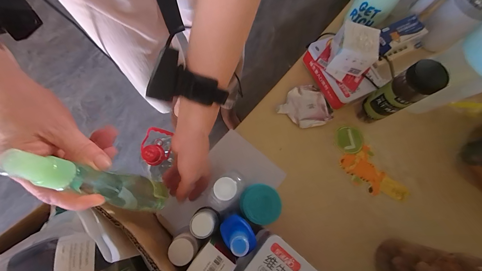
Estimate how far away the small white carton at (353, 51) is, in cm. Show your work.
Edges: (353, 22), (353, 75)
Physical size ≈ 10.1 cm
Size in pixels = 75 − 22 = 53 px
Focal length ≈ 210 px
Distance = focal length × physical size ÷ size in pixels = 210 × 10.1 ÷ 53 = 40.0 cm
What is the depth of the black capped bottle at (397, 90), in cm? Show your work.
Edges: (357, 115), (447, 70)
Physical size ≈ 18.2 cm
Size in pixels = √((447 − 357)² + (115 − 70)²) = 101 px
Distance = focal length × physical size ÷ size in pixels = 210 × 18.2 ÷ 101 = 37.8 cm
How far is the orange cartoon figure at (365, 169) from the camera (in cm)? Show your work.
Edges: (350, 153), (376, 194)
Physical size ≈ 9.7 cm
Size in pixels = √((376 − 350)² + (194 − 153)²) = 49 px
Distance = focal length × physical size ÷ size in pixels = 210 × 9.7 ÷ 49 = 41.6 cm
